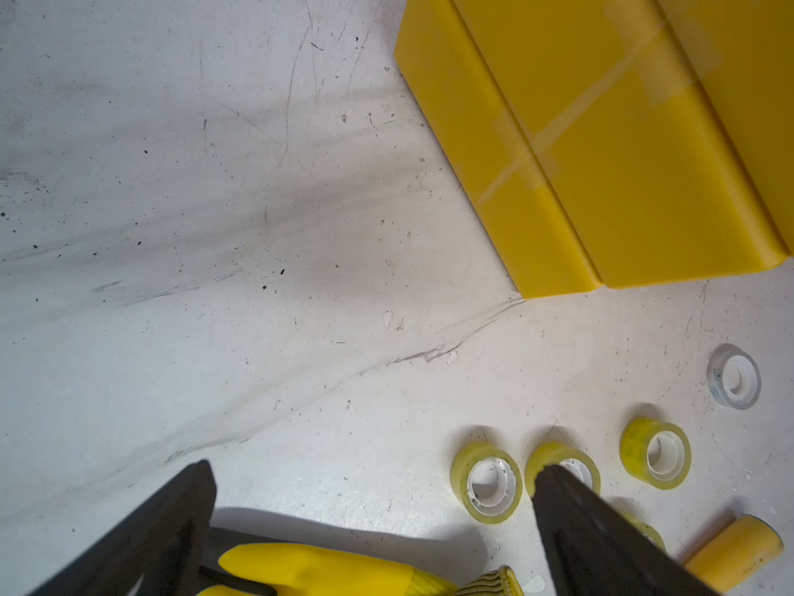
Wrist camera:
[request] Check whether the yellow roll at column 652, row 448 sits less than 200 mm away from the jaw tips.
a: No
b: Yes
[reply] a
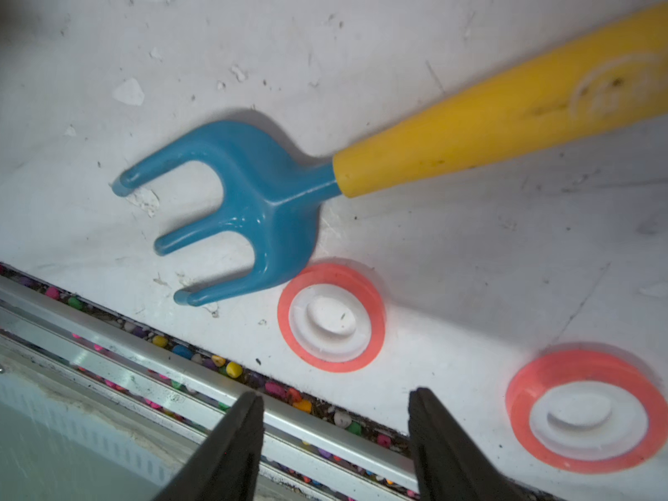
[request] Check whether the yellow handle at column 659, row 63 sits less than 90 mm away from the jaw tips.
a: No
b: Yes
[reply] a
